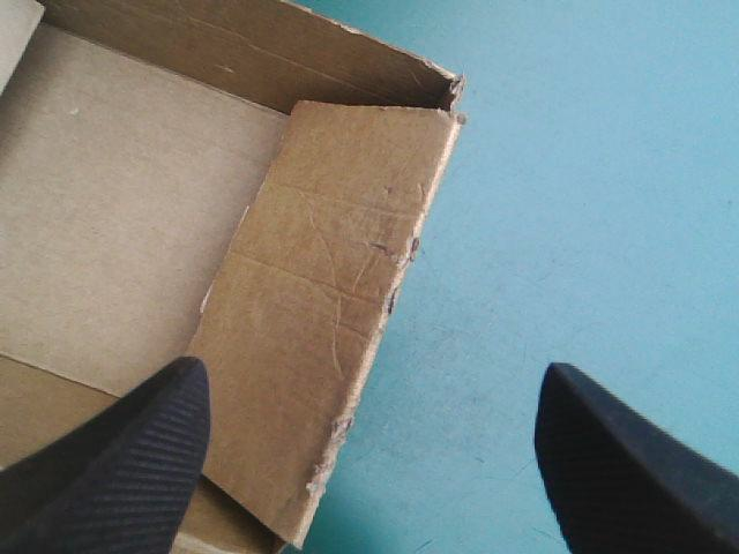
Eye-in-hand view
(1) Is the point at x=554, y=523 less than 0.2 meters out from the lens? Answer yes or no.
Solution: no
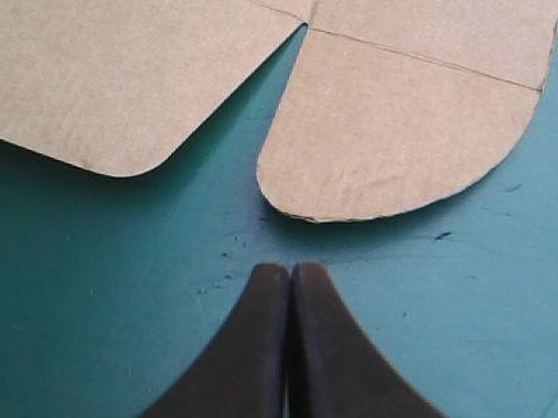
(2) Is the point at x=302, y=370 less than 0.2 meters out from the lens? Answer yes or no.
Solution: yes
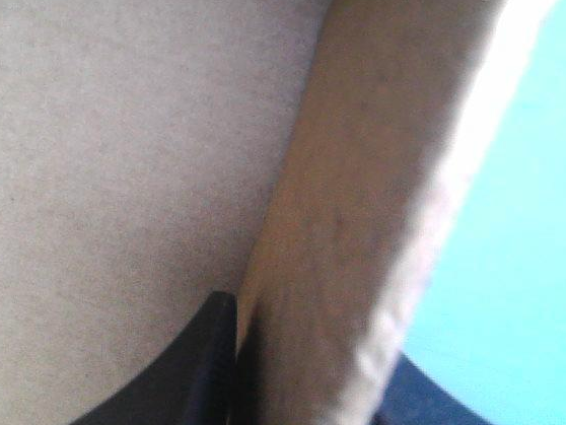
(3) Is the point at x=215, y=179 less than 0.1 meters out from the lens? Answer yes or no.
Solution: no
